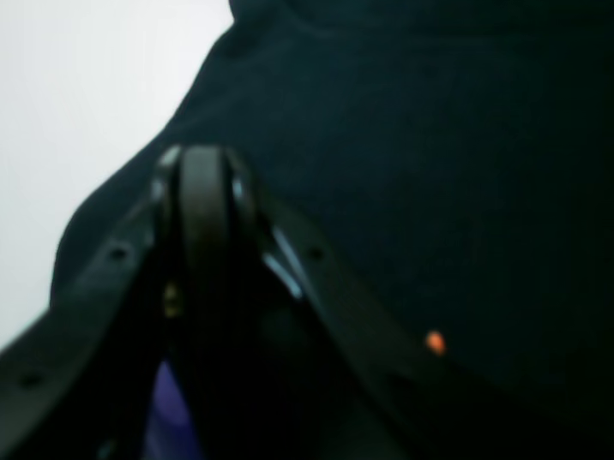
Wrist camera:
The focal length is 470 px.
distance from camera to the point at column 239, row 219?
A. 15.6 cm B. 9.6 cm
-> B
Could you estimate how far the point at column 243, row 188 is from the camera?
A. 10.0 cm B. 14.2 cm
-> A
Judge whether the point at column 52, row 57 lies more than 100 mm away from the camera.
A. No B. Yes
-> B
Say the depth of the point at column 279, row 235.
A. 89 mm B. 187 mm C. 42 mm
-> A
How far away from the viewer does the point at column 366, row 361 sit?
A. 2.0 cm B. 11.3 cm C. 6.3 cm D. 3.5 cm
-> C
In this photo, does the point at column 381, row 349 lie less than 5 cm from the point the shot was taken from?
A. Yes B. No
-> B
